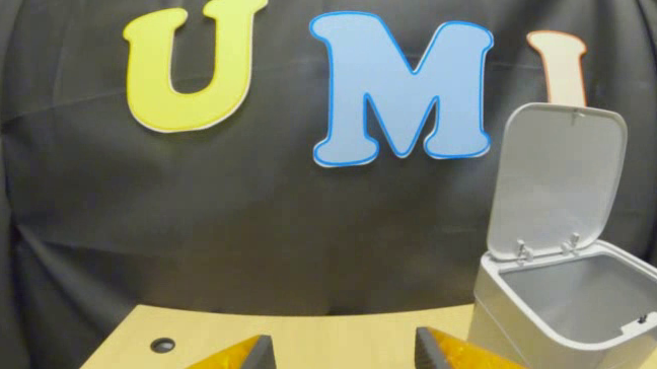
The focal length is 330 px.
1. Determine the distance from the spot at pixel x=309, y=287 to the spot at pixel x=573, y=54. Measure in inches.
About 35.1 inches
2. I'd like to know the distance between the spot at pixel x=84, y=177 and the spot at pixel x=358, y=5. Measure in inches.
About 28.2 inches
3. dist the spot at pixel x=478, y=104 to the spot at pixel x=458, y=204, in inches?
About 9.1 inches
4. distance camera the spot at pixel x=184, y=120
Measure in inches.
About 22.4 inches
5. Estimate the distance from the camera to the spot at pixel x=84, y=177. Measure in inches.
About 22.9 inches
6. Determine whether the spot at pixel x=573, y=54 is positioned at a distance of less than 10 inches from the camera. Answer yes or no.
No
